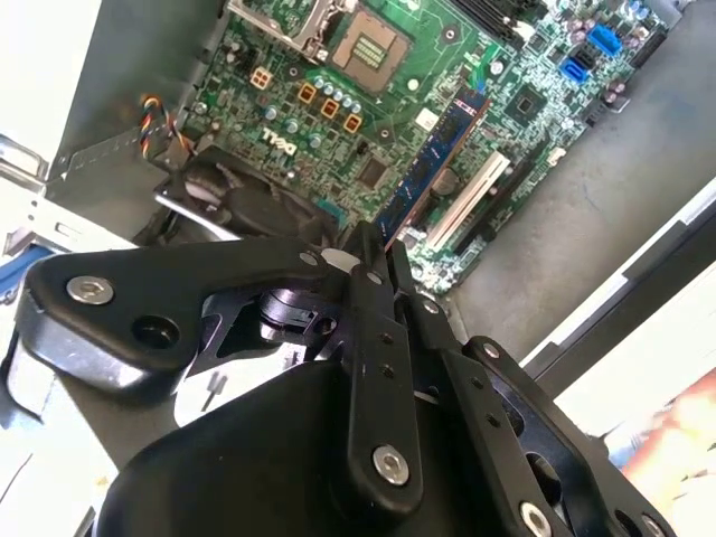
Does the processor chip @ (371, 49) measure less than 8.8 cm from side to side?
Yep.
